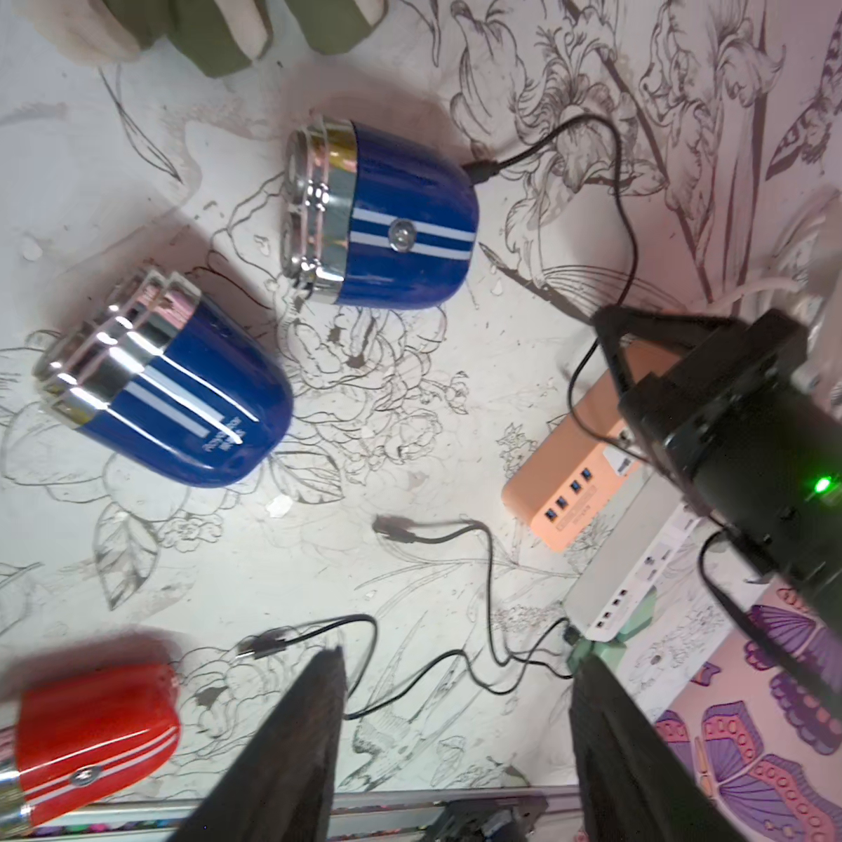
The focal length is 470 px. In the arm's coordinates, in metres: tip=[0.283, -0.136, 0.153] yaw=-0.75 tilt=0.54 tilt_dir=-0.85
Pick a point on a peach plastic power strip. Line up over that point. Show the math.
Peach plastic power strip: pixel (569, 478)
Going straight down, the gripper lands at: (301, 408)
Error right in the image ≈ 0.140 m
Error up in the image ≈ -0.079 m
Image right, in the arm's axes = (cos(yaw), sin(yaw)) = (cos(-0.75), sin(-0.75)) = (0.732, -0.682)
Image up, in the arm's axes = (-sin(yaw), cos(yaw)) = (0.682, 0.732)
Move = error right × image right + error up × image up = 0.140 × (0.732, -0.682) + (-0.079) × (0.682, 0.732) = (0.049, -0.153) m
Target = tip + move = (0.283, -0.136) + (0.049, -0.153) = (0.332, -0.289) m
Length of the move = √(0.049² + (-0.153)²) = 0.161 m
Lined up before moving (within 0.02 m)? 0.161 ≥ 0.02, so no
